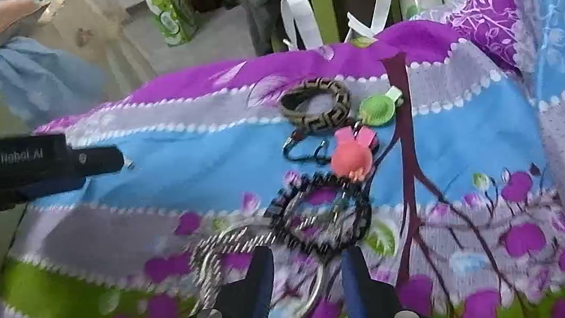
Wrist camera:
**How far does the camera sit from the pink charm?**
19.2 centimeters

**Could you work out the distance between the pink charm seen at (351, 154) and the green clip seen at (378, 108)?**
4.7 centimeters

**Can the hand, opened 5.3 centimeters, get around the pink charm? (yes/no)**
yes

